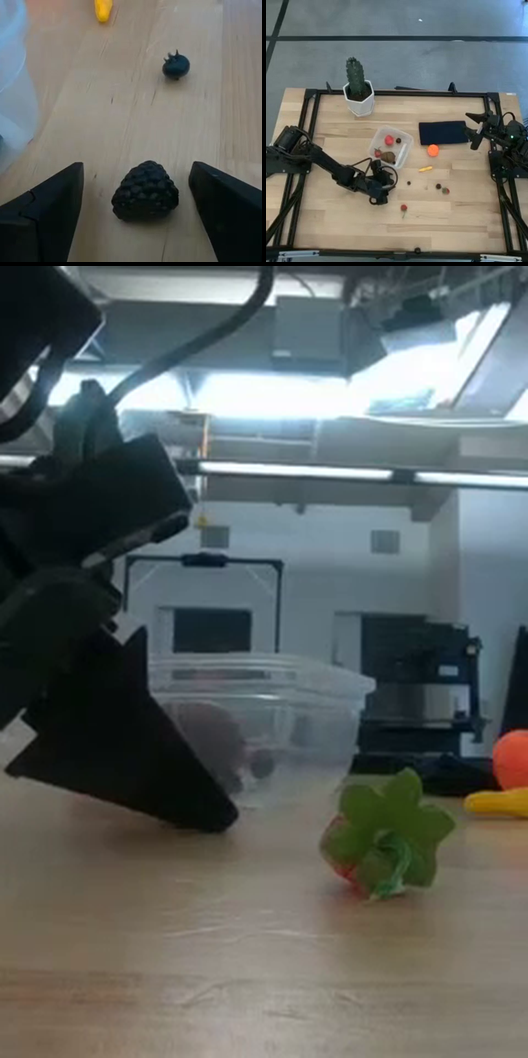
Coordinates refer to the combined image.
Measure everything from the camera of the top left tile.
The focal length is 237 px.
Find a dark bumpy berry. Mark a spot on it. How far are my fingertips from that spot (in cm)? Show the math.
Where the fingertips would meet: pixel (133, 174), depth ≈ 11.0 cm
Dark bumpy berry: pixel (145, 190), depth ≈ 9.5 cm
Ahead = object depth − fingertip depth = 9.5 − 11.0 = -1.5 cm
Right of the fingertips ≈ 0.4 cm
Down from the fingertips ≈ 0.4 cm
Total distance = √(ahead² + right² + down²) = √((-1.5)² + 0.4² + 0.4²) = 1.6 cm
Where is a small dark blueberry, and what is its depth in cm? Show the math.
Location: (174, 65)
Edges: (165, 57), (186, 75)
Span in the image = √((186 − 165)² + (75 − 57)²) = 28 px
Physical span ≈ 1.5 cm
Depth = focal length × physical span / span in the image = 237 × 1.5 / 28 = 12.7 cm
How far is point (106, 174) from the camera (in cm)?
11.8
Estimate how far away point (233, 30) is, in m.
0.158
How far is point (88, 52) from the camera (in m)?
0.163
